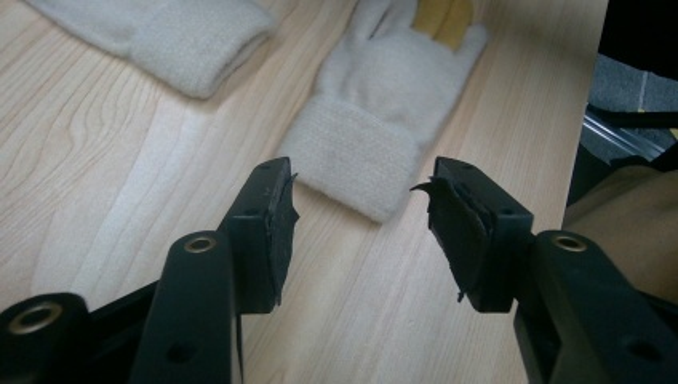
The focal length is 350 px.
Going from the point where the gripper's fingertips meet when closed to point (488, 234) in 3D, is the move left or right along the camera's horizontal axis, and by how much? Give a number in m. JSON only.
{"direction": "right", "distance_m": 0.024}

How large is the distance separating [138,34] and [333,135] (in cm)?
12.9

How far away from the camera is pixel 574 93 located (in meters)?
0.270

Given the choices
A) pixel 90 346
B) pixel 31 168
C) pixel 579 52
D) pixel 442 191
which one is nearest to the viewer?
pixel 90 346

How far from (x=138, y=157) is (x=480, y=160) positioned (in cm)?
20.7

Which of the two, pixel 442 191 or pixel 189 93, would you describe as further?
pixel 189 93

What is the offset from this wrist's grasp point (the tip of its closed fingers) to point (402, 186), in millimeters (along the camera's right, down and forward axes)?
(25, -5, 83)

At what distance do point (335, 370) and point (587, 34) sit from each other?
1.108ft

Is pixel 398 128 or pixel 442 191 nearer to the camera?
pixel 442 191

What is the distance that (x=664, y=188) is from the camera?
257 mm

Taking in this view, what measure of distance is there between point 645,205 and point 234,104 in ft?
0.983

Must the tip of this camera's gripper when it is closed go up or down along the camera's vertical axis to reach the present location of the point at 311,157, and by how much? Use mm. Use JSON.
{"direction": "up", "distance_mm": 21}

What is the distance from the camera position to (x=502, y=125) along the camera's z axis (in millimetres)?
245

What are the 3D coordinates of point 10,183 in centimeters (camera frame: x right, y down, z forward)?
(-16.2, -0.4, 16.9)

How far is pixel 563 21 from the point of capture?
0.298 meters

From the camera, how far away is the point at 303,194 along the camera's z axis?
0.651ft

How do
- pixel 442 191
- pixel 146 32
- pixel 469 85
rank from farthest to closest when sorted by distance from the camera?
pixel 469 85, pixel 146 32, pixel 442 191

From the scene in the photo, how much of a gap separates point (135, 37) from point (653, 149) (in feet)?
4.637

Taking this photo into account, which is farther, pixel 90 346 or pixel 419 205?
pixel 419 205

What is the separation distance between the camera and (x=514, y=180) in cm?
23.1

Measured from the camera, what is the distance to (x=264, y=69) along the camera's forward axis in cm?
22.2

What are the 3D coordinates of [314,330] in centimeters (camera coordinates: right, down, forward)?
(-1.3, 7.0, 17.5)

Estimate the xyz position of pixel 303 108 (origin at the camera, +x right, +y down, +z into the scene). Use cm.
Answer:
(-2.1, -5.0, 20.4)

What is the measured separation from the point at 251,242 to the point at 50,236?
0.146m

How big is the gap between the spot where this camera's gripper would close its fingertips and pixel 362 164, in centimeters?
8.3

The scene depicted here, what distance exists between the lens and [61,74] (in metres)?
0.193

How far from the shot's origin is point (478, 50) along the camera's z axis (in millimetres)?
255
